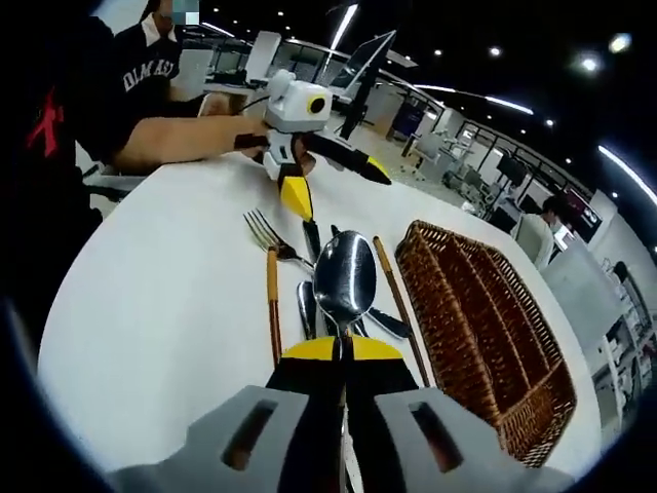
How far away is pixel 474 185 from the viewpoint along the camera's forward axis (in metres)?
3.370

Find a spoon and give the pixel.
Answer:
(346, 277)

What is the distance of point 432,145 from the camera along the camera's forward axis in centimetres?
331.4

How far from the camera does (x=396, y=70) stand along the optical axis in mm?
3599

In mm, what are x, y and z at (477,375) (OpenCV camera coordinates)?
(111, 104, 125)

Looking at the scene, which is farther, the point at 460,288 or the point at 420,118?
the point at 420,118

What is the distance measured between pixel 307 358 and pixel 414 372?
0.130 meters

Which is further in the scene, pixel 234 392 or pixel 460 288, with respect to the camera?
pixel 460 288

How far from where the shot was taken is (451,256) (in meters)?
0.289

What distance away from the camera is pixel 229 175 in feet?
0.965

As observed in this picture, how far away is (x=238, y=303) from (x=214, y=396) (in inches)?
3.16

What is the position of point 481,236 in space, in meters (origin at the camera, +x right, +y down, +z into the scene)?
(0.403, -0.026, 0.519)

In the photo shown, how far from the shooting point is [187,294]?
5.70 inches

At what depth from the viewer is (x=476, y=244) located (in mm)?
318

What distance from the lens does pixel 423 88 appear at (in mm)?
3739

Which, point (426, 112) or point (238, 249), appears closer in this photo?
point (238, 249)

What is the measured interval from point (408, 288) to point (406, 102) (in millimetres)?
5205

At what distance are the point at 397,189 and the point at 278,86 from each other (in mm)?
377
